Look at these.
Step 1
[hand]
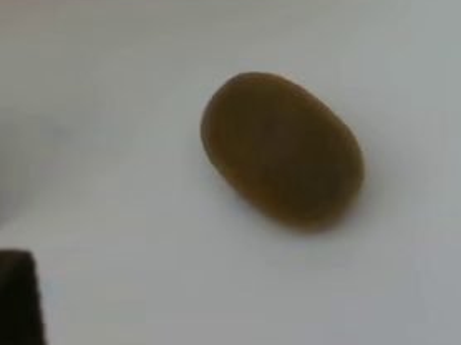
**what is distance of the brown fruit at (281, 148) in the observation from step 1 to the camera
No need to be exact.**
0.43 metres

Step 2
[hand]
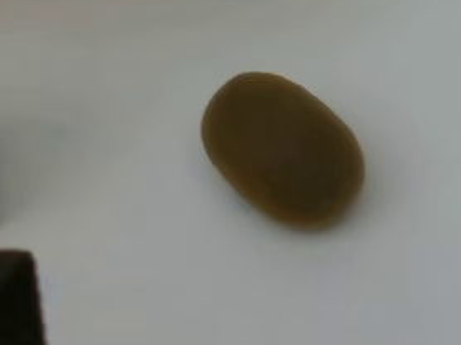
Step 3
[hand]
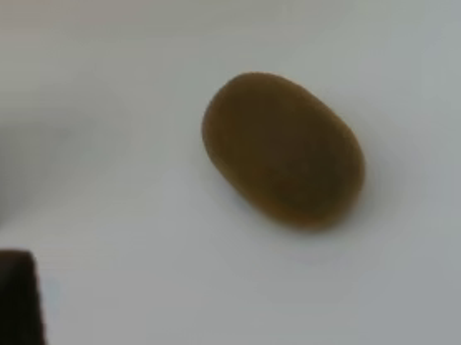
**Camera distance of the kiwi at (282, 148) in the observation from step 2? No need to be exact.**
0.43 metres

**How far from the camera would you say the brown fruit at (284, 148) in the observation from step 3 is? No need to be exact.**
0.43 metres

